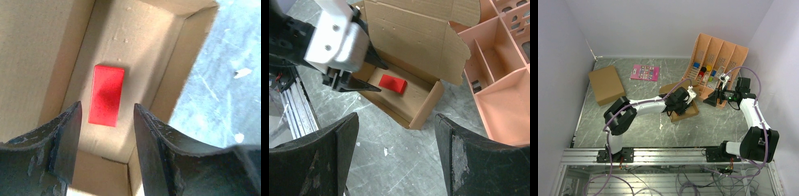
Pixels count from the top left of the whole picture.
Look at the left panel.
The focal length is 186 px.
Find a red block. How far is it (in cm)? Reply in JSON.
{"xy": [106, 94], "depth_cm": 17.6}
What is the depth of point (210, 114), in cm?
19.5
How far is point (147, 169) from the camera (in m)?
0.090
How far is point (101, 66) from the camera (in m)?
0.172
